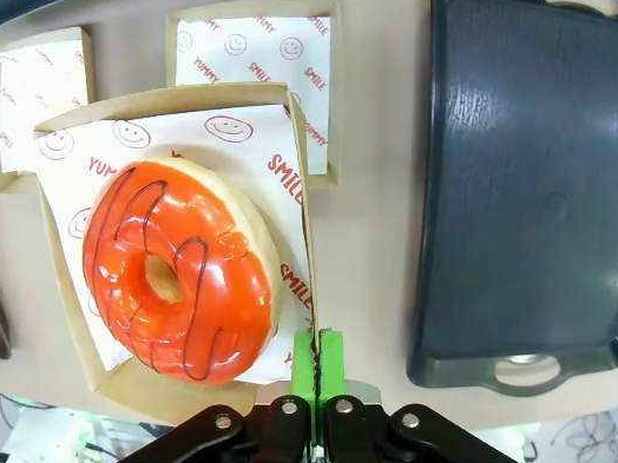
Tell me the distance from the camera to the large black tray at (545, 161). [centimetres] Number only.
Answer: 33.3
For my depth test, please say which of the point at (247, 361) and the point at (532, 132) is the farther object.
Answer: point at (532, 132)
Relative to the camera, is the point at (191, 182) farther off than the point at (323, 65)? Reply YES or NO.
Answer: NO
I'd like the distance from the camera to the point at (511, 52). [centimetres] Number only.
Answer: 30.1
